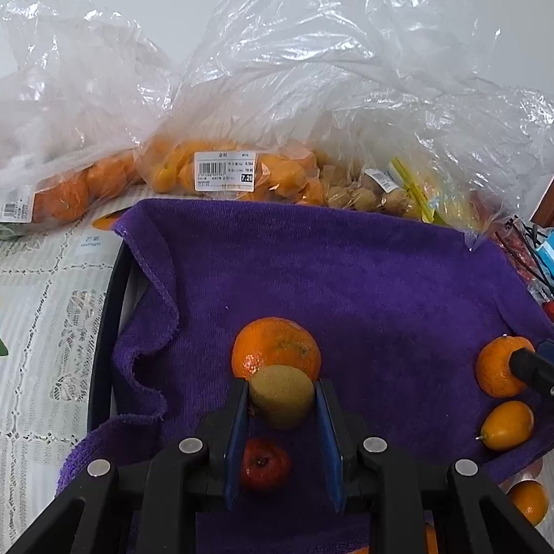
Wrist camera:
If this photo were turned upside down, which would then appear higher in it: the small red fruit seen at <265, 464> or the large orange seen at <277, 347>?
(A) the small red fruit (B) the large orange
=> A
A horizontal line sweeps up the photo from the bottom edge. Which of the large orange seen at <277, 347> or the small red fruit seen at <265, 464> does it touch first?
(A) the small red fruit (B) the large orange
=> A
